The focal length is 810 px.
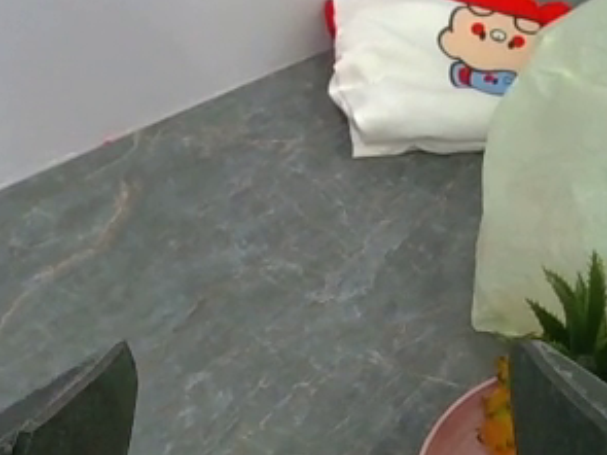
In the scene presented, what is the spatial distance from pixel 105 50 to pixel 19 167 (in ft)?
0.456

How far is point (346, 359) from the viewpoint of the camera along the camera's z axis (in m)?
0.600

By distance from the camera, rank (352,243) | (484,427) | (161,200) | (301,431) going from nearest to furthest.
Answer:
(484,427) → (301,431) → (352,243) → (161,200)

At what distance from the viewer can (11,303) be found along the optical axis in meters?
0.666

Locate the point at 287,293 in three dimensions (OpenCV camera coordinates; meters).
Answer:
(-0.013, 0.053, 0.644)

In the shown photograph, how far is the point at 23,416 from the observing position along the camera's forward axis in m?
0.105

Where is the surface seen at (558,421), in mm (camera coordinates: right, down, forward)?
(37, 28, 114)

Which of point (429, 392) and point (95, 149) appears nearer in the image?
point (429, 392)

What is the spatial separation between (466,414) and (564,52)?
273mm

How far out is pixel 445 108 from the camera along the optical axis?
2.298ft

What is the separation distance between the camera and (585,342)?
0.415m

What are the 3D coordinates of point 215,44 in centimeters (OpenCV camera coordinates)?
(-8.2, -17.1, 76.6)

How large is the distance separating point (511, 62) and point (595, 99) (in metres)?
0.218

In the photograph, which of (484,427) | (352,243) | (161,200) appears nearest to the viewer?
(484,427)

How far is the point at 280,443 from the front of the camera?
22.16 inches

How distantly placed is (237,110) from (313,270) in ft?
0.690

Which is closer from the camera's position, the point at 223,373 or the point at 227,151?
the point at 223,373

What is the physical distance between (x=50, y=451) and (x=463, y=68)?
2.224 ft

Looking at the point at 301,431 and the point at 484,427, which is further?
the point at 301,431

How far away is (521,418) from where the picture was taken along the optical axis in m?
0.137

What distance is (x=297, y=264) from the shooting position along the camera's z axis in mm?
661

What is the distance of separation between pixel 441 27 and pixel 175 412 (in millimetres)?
418

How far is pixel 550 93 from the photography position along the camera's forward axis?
1.843 ft
